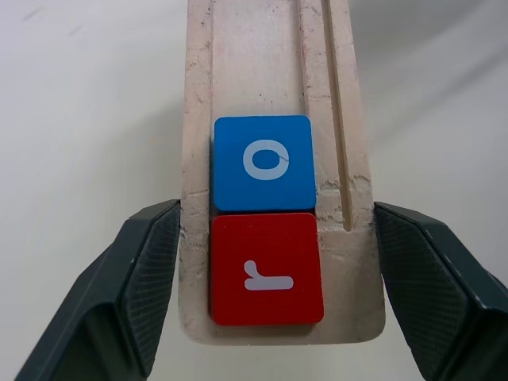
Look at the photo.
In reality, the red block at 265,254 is 31 millimeters wide.
